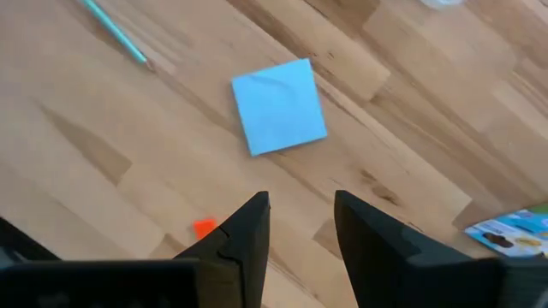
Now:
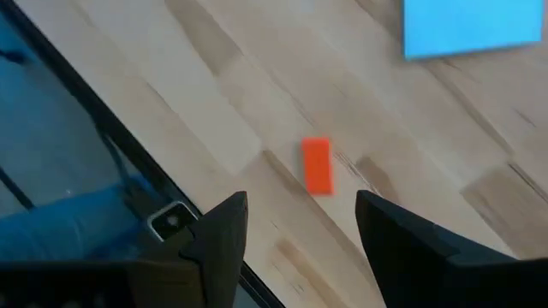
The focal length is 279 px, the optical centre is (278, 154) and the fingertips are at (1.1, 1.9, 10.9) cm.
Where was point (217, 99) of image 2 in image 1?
[119, 203]
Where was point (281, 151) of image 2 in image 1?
[179, 233]
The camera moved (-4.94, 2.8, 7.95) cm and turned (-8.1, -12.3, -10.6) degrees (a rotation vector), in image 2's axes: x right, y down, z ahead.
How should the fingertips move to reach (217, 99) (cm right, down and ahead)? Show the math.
Match in image 1: (119, 203)
Lens distortion: small
Without the rotation = (119, 203) rotated by (8.1, 12.3, 10.6) degrees = (189, 139)
Shift in y = 139 - 99 = 40 px
Pixels from centre = 139 - 154 = -15 px
Depth = (focal length · move down - pixels from centre · move ahead) / shift = (279 · 2.8 - (-15) · 7.95) / 40 = (781.2 - (-119.25)) / 40 = 900.45 / 40 = 22.5 cm
Right of the camera = (x - centre x) · depth / focal length = (217 - 278) · 22.5 / 279 = -4.9 cm
Down from the camera = (y - centre y) · depth / focal length = (99 - 154) · 22.5 / 279 = -4.4 cm
From the fingertips = (right, down, depth) - fingertips = (-4.9, -4.4, 22.5) - (1.1, 1.9, 10.9) = (-6.0, -6.3, 11.6) cm
If I closed now, would that point be between the fingertips? no
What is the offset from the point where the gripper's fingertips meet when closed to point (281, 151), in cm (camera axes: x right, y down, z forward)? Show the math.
Match in image 1: (179, 233)
Lens distortion: small
Without the rotation = (179, 233) rotated by (8.1, 12.3, 10.6) degrees = (236, 176)
Shift in x = 236 - 281 = -45 px
Pixels from centre = 236 - 278 = -42 px
Depth = (focal length · move right - pixels from centre · move ahead) / shift = (279 · (-4.94) - (-42) · 7.95) / (-45) = (-1378.26 - (-333.9)) / (-45) = -1044.36 / (-45) = 23.2 cm
Right of the camera = (x - centre x) · depth / focal length = (281 - 278) · 23.2 / 279 = 0.2 cm
Down from the camera = (y - centre y) · depth / focal length = (151 - 154) · 23.2 / 279 = -0.2 cm
From the fingertips = (right, down, depth) - fingertips = (0.2, -0.2, 23.2) - (1.1, 1.9, 10.9) = (-0.9, -2.1, 12.3) cm
If I closed now, would that point be between the fingertips? no
